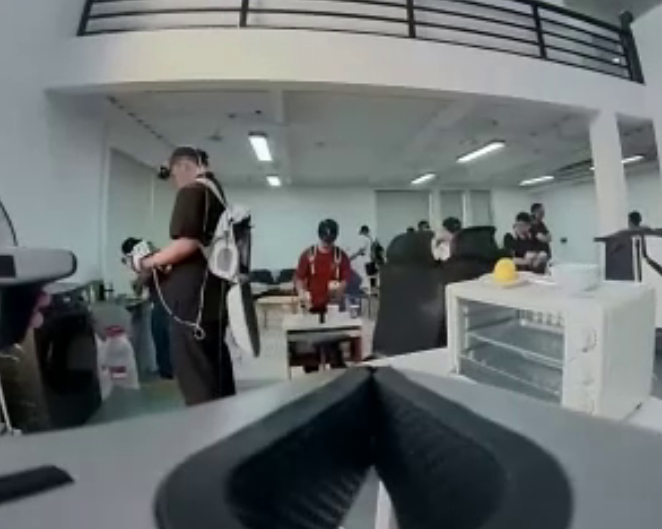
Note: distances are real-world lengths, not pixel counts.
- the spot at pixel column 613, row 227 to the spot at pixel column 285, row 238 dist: 5.19 m
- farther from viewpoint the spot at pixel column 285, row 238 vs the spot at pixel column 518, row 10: the spot at pixel column 285, row 238
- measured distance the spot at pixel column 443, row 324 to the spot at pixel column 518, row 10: 3.56 m
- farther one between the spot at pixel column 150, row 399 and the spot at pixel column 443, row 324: the spot at pixel column 150, row 399
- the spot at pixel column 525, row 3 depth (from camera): 2.65 m
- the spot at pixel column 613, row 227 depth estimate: 2.76 m
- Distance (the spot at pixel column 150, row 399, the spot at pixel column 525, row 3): 5.28 m
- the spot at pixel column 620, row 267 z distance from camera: 2.42 m
